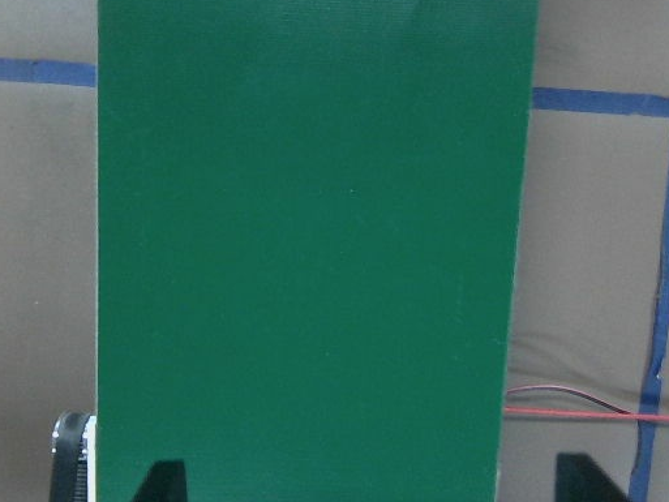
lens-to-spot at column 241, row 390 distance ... 21.9 cm
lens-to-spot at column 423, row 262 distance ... 21.5 cm
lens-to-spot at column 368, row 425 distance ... 22.3 cm
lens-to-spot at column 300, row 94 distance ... 20.6 cm
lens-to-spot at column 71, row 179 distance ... 27.8 cm
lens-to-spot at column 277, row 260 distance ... 21.3 cm
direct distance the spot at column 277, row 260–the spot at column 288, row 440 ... 6.7 cm
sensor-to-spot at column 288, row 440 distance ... 22.2 cm
